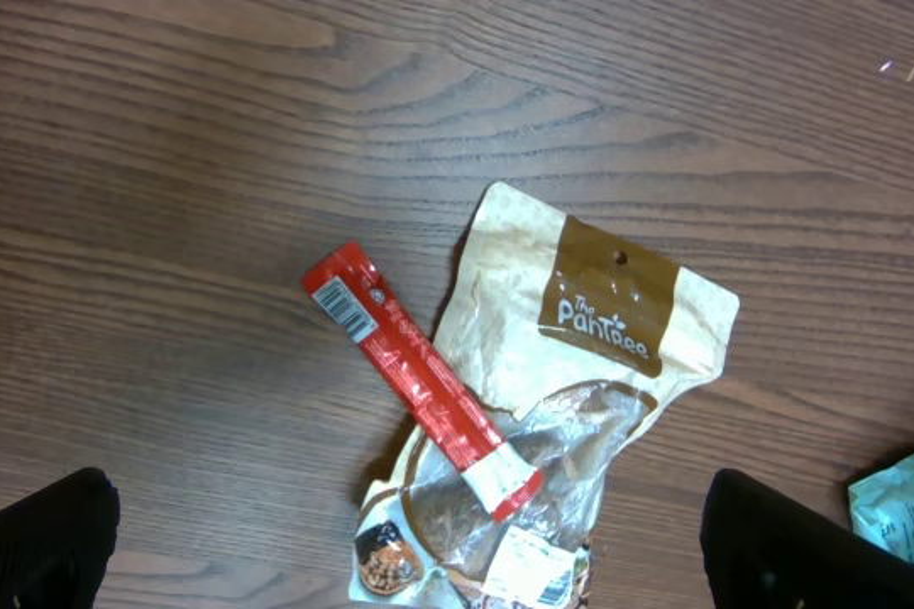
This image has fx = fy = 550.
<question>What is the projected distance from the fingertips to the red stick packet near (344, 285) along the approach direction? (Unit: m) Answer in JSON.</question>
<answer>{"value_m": 0.177}</answer>
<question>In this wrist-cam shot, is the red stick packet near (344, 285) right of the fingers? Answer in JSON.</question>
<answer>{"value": false}</answer>
